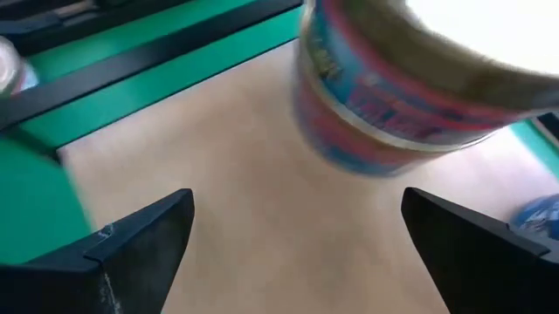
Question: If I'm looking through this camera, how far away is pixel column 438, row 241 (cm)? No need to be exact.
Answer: 9 cm

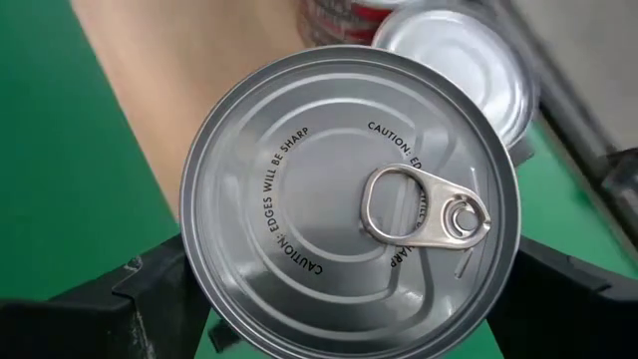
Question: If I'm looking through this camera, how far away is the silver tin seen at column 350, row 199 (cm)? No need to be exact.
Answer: 8 cm

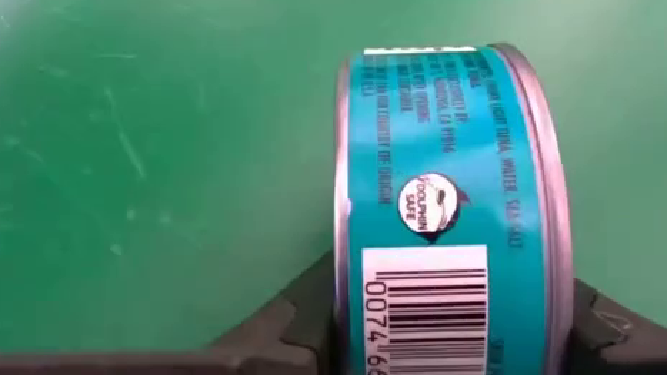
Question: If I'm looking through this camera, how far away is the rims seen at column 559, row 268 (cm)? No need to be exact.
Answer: 6 cm

